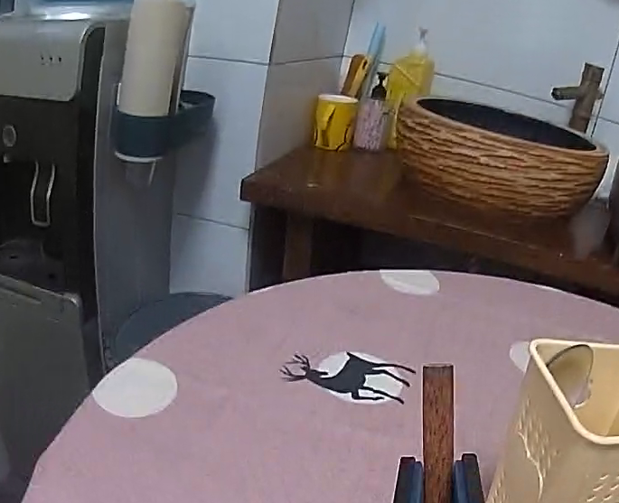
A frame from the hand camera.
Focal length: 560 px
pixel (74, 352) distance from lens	861 mm.
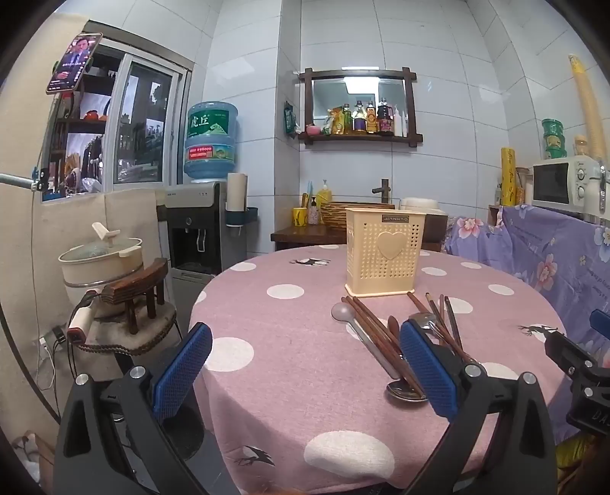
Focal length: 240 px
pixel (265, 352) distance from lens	258 mm.
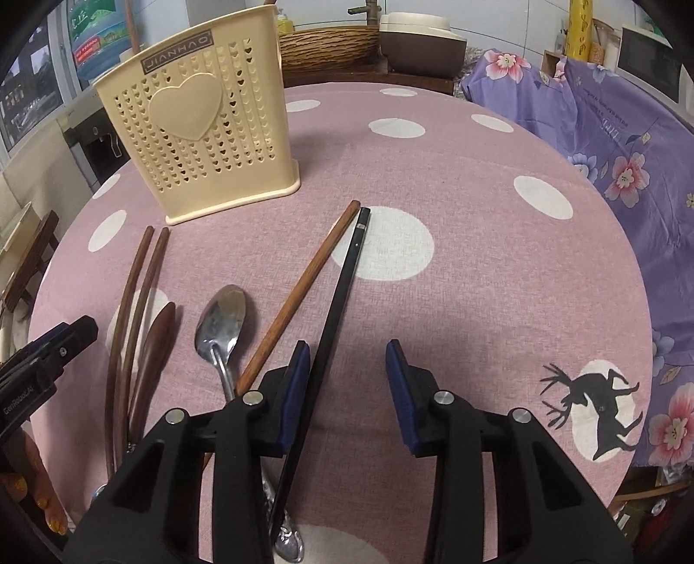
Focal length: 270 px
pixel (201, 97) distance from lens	126 mm.
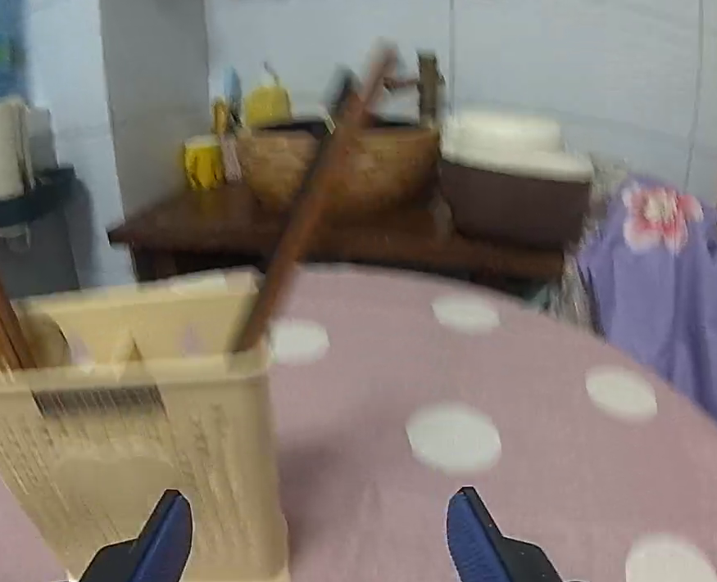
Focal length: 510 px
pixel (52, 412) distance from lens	161 mm.
